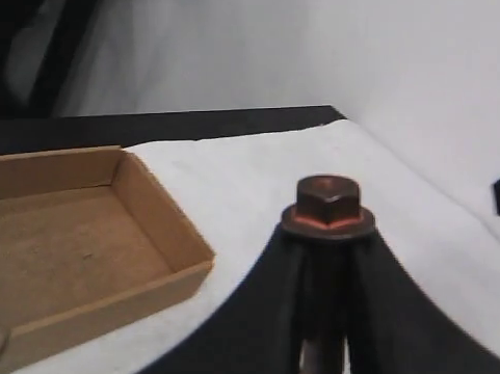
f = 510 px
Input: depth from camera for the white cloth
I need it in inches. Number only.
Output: 23.2
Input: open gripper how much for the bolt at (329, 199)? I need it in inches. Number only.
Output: 0.5
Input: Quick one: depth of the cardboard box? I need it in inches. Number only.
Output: 16.3
